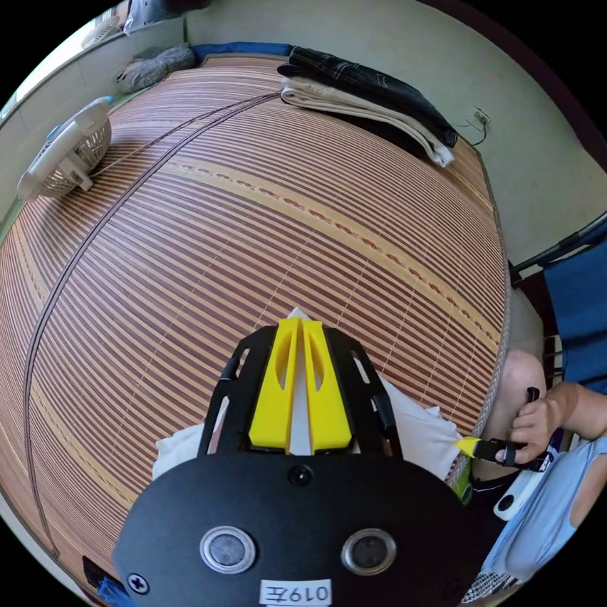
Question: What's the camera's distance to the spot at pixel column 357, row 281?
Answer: 27.7cm

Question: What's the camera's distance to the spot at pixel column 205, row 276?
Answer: 23.7cm

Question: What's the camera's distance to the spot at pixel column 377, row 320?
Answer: 25.9cm

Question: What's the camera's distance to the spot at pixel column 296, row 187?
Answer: 34.3cm

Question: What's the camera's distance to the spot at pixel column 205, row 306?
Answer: 22.6cm

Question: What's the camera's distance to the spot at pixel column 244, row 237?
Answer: 25.8cm

